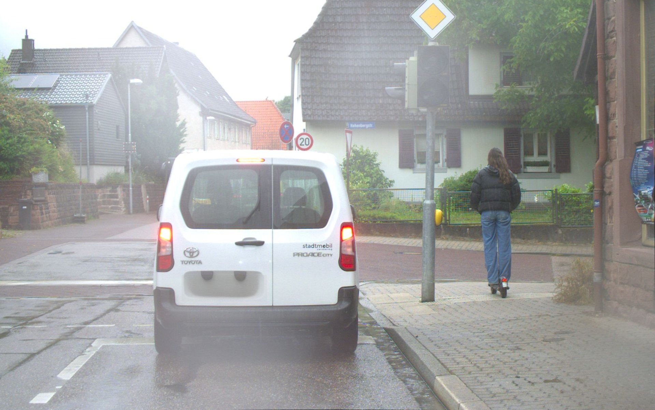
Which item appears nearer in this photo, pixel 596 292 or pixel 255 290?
pixel 255 290

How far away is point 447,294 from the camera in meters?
15.9

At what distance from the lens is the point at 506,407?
24.5 ft

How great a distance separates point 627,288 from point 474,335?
1.64 metres

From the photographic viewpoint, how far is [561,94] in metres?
35.2

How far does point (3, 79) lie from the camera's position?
4535cm

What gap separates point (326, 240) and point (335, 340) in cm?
86

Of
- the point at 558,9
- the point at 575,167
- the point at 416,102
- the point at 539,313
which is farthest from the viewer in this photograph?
the point at 575,167

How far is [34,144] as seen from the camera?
1587 inches

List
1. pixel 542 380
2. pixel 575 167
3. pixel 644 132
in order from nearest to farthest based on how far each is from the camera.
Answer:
pixel 542 380
pixel 644 132
pixel 575 167

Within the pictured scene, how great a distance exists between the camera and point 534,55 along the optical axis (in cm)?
3146

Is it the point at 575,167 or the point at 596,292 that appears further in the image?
the point at 575,167

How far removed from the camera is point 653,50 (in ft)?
36.5

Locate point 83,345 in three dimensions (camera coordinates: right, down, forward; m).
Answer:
(-2.29, 1.36, 11.07)

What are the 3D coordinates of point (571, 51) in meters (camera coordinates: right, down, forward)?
(6.51, -3.91, 30.89)

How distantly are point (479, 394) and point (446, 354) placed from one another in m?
1.79

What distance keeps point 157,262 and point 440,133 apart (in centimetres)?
2959

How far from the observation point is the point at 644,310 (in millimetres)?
10867

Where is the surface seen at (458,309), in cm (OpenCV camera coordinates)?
(160, 129, 1403)

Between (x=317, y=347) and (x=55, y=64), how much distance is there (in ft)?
206

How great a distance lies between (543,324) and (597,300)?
1.51 metres

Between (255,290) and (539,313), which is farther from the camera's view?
(539,313)

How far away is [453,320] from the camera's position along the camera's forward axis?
12634 millimetres
